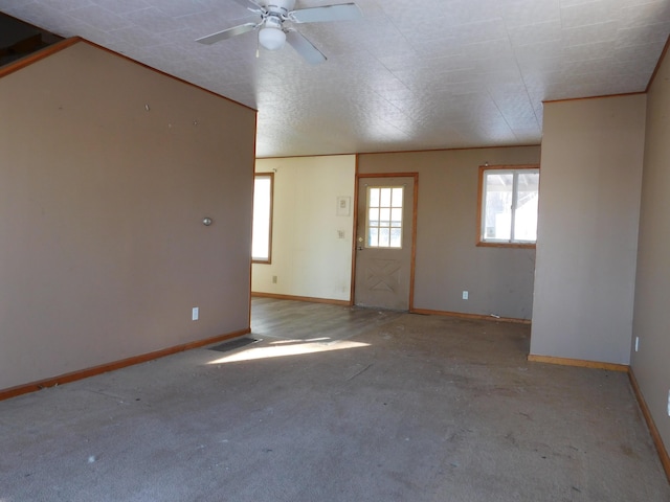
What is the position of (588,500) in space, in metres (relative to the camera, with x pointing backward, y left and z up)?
(-1.99, -1.11, -1.09)

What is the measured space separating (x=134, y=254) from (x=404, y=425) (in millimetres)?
2499

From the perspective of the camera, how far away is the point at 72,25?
3.03m

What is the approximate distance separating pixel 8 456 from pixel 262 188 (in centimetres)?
623

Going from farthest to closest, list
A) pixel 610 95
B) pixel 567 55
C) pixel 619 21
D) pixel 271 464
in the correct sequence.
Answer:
1. pixel 610 95
2. pixel 567 55
3. pixel 619 21
4. pixel 271 464

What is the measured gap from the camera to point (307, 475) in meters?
2.13

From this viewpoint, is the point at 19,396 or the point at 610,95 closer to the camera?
the point at 19,396

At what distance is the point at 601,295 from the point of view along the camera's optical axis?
13.3ft

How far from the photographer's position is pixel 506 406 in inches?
122

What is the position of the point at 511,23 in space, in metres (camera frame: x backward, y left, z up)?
(-2.75, -1.06, 1.37)

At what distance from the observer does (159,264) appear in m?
3.97

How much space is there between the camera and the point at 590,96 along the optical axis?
4.04 metres

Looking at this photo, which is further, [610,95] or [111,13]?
[610,95]

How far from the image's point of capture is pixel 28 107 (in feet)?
9.77

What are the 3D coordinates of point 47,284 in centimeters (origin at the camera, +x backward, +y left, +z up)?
(-313, 196, -23)

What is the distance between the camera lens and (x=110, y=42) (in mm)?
3293

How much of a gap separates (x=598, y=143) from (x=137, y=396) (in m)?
4.24

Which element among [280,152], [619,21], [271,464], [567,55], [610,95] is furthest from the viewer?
[280,152]

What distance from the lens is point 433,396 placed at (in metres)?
3.24

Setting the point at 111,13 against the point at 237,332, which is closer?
the point at 111,13

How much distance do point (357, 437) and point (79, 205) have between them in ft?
8.26

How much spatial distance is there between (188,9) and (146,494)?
8.55 feet

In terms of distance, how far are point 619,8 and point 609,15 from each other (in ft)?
0.26
